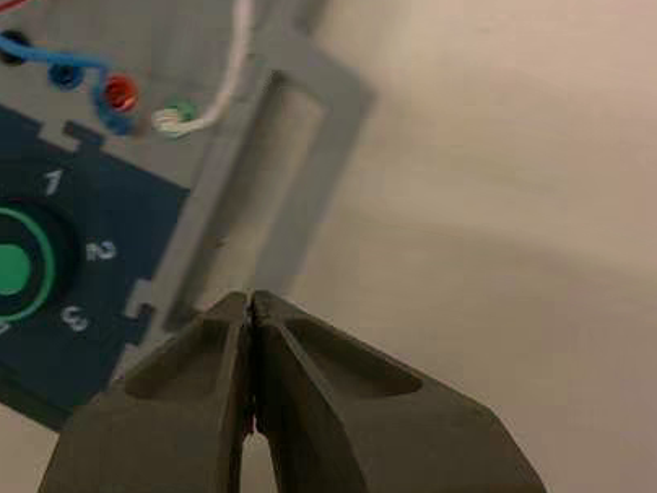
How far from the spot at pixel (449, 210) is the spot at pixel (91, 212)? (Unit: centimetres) 16.0 cm
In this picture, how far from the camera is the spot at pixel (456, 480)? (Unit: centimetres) 7.6 cm
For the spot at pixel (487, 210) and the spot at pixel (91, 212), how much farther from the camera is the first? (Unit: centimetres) 7.1 cm
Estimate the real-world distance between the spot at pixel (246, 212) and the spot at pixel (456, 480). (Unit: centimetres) 22.0 cm
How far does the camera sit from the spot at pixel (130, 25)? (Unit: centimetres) 24.3 cm
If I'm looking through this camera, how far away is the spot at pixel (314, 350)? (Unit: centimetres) 11.0 cm
